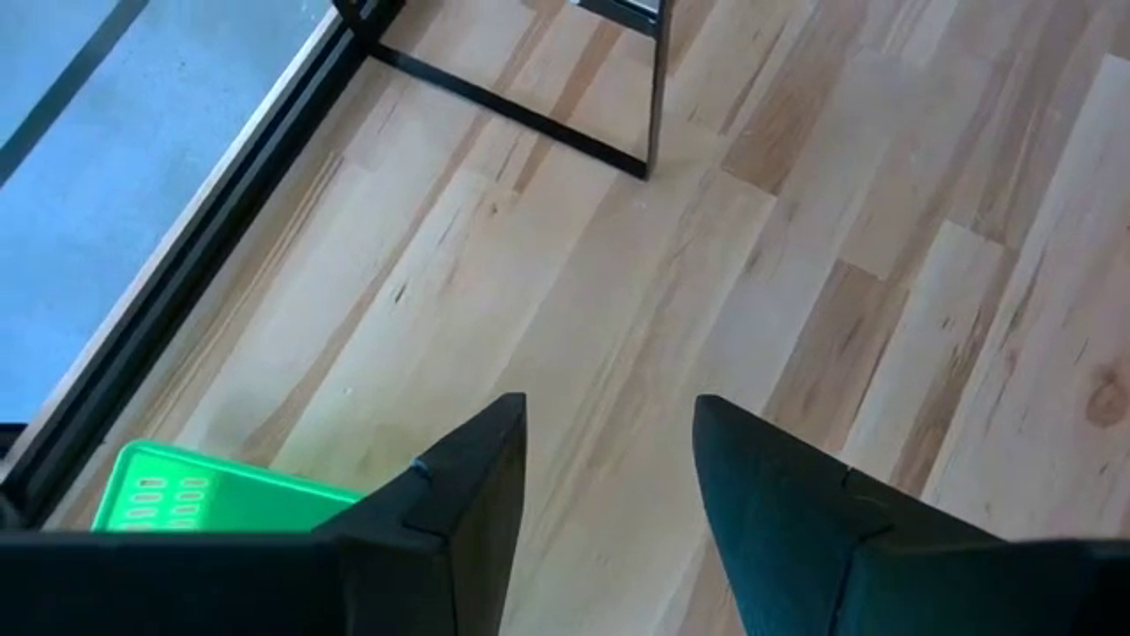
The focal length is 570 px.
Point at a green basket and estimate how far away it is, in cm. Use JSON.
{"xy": [179, 492], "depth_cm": 29.4}
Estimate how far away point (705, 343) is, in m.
0.316
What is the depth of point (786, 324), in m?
0.315
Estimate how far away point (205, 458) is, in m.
0.267
